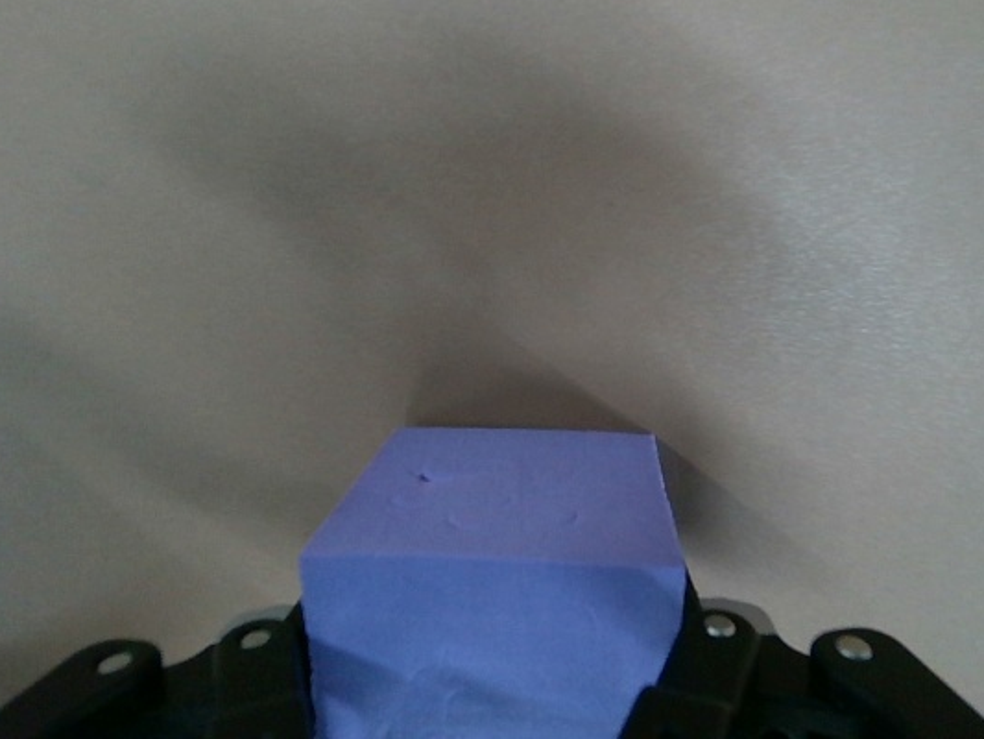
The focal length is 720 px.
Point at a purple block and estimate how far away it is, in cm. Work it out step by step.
Location: (497, 577)
Endpoints: (303, 583), (683, 583)
Apparent size = 683 - 303 = 380 px
Actual size ~ 5.7 cm
Depth = focal length * actual size / apparent size = 720 * 5.7 / 380 = 10.8 cm
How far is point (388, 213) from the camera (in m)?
0.155
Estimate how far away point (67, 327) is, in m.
0.167
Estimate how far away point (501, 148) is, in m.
0.150
